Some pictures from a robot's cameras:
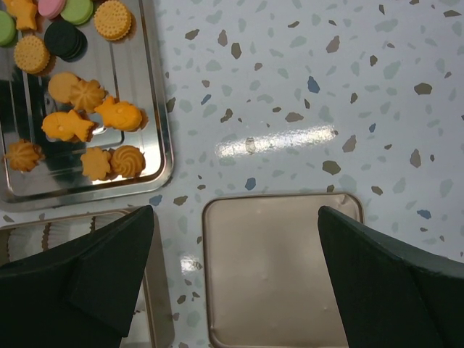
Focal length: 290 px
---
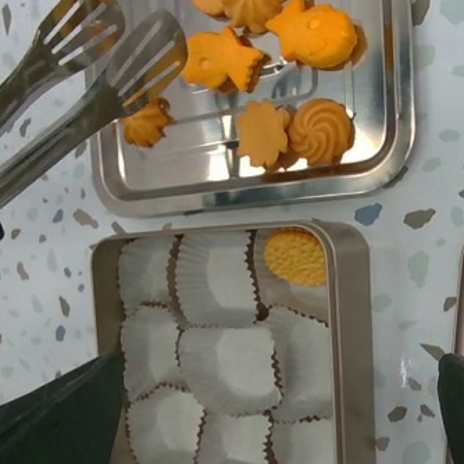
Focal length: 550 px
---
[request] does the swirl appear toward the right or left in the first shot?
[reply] Left
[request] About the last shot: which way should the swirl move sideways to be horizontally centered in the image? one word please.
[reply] Left
